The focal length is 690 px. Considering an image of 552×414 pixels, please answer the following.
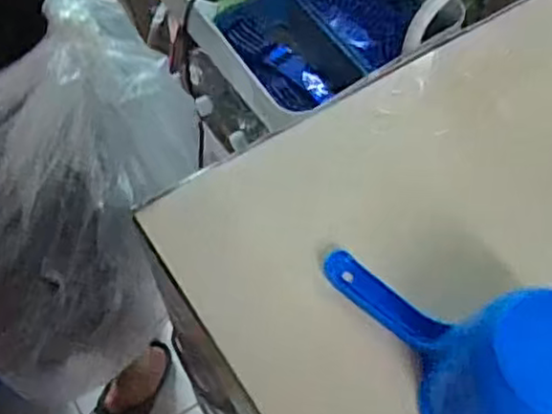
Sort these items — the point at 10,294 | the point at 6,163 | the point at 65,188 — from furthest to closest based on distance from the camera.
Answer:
1. the point at 10,294
2. the point at 65,188
3. the point at 6,163

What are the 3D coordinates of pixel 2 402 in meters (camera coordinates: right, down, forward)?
(-0.500, 0.357, 1.251)

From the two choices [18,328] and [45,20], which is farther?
[18,328]

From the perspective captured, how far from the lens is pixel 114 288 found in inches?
31.00

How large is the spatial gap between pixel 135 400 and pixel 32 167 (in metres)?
0.90

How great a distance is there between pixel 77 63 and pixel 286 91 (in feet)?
1.41

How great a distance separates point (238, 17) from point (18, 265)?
0.50 m

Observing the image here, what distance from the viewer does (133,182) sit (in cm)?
70.5

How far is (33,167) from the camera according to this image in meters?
0.55

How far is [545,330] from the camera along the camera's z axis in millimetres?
467

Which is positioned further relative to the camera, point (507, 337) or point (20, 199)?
point (20, 199)

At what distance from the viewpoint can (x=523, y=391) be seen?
0.46 m

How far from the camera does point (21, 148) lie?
0.53 metres

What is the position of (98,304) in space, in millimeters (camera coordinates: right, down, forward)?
(-204, 112, 784)

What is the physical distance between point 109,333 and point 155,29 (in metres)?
0.48

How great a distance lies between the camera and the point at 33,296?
0.68 m

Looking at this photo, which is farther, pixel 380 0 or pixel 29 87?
pixel 380 0

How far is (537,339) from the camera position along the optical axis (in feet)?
1.53

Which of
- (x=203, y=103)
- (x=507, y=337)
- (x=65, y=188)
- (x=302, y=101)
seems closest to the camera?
(x=507, y=337)

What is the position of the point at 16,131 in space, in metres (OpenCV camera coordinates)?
(-0.194, -0.057, 0.513)

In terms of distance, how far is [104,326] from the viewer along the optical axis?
841mm

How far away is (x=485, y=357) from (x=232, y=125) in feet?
2.33

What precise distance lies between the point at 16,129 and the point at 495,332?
1.231 ft
